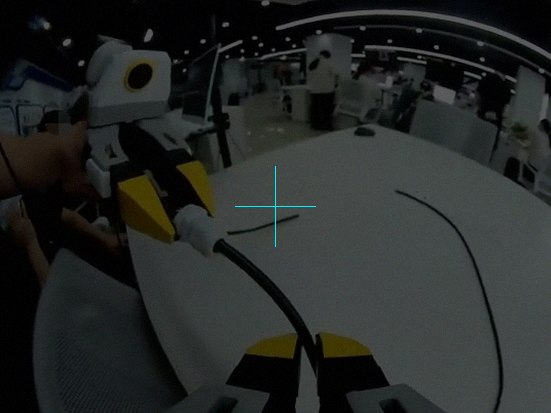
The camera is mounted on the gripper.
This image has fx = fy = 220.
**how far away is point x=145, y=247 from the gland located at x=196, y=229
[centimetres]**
They're about 38.0 cm apart.

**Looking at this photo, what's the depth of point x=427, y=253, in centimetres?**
The camera is 30.7 cm from point x=427, y=253.

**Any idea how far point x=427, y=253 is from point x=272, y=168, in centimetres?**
About 45.6 cm, straight-line.

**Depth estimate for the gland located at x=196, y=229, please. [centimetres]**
Roughly 10.7 cm from the viewpoint.

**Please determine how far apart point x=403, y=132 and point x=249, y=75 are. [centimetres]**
It's about 462.4 cm.

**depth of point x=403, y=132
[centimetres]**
It's about 221.0 cm away.

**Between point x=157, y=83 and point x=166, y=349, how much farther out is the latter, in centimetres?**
7.2 cm behind.

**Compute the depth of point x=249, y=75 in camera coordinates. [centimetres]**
Looks like 519.3 cm.

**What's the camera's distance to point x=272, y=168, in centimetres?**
Around 62.3 cm.

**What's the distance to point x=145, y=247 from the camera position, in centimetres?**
It's roughly 39.7 cm from the lens.

